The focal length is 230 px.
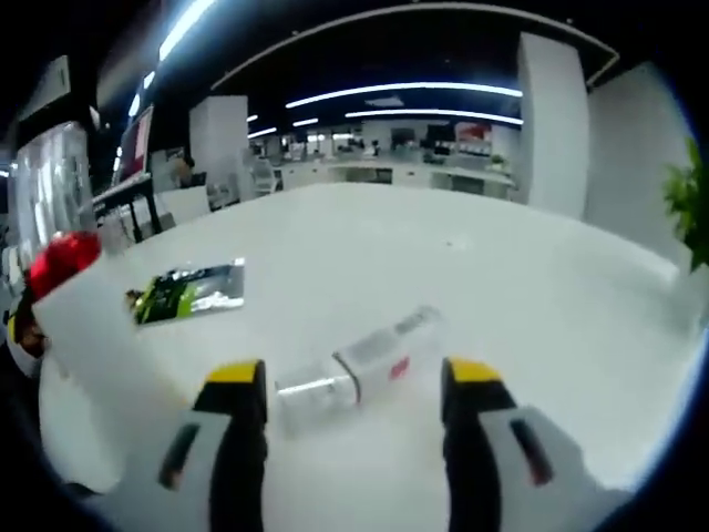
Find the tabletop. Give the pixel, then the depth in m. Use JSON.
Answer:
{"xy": [465, 266], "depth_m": 0.289}

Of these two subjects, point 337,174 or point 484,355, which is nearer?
point 484,355

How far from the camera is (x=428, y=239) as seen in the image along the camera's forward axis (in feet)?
1.229

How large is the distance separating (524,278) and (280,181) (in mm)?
3262

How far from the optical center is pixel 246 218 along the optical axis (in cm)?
55.0

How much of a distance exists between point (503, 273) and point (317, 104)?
5.700 meters

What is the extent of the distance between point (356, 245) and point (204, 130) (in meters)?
4.862

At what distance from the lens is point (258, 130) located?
4.562 m

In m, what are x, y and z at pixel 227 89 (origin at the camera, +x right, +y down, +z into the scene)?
(-2.518, -3.475, 3.161)

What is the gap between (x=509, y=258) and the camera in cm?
30.5

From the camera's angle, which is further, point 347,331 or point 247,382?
point 347,331

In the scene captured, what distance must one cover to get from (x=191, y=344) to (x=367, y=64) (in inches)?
174.32

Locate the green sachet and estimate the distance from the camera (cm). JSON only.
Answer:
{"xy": [191, 290], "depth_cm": 24.7}

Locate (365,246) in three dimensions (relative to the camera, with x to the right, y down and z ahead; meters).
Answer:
(0.018, -0.025, 0.358)

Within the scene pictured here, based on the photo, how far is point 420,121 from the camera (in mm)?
4203

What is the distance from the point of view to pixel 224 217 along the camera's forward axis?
58.3 centimetres

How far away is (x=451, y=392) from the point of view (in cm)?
7.9

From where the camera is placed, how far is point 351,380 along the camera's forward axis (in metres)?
0.117

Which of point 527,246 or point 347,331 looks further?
point 527,246
